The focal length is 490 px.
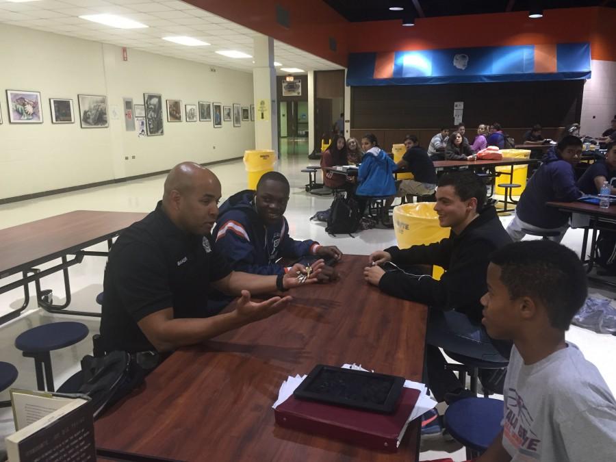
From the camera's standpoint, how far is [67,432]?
2.76 ft

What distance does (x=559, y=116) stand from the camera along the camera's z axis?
1365cm

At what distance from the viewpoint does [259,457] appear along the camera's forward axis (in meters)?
1.07

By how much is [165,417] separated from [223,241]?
1.30m

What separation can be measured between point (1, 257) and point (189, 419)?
238cm

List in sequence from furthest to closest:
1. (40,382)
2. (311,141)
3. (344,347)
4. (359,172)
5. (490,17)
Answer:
(311,141), (490,17), (359,172), (40,382), (344,347)

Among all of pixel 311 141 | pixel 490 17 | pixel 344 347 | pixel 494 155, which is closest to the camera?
pixel 344 347

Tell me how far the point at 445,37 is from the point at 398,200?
6940mm

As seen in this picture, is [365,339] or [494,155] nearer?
[365,339]

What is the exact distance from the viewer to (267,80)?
29.2 feet

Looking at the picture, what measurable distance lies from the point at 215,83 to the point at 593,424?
52.7 feet

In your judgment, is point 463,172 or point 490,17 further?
point 490,17

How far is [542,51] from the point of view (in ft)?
42.6

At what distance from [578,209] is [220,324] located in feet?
12.7

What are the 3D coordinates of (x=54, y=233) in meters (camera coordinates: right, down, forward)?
(-1.90, 0.02, 3.63)

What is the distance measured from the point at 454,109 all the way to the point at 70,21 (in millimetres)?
10430

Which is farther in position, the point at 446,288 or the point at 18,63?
the point at 18,63

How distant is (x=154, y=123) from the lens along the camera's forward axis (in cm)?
1273

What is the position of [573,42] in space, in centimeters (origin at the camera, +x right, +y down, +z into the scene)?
(696, -494, 1275)

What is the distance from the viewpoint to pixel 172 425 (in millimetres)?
1195

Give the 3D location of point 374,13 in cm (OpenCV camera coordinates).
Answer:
(203, -661, 1476)

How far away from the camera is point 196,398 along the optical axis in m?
1.31

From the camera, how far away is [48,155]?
31.4 ft
